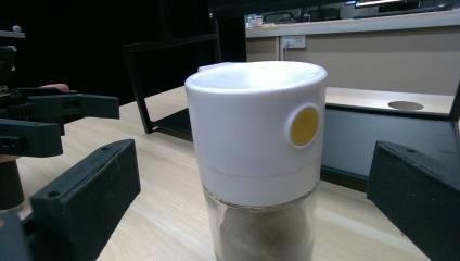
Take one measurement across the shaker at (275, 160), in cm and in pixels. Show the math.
Real size ~ 5.5 cm
Endpoints: (197, 160), (320, 160)
Apparent size = 320 - 197 = 123 px
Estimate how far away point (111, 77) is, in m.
1.220
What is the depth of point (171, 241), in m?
0.201
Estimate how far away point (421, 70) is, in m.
1.289
